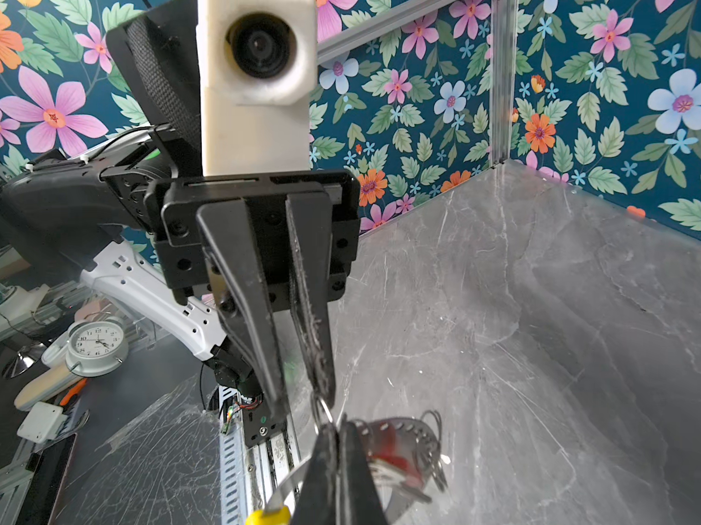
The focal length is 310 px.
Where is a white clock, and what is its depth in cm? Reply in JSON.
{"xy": [98, 342], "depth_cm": 69.6}
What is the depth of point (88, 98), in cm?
53.1
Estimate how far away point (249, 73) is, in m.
0.102
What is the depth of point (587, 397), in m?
0.403
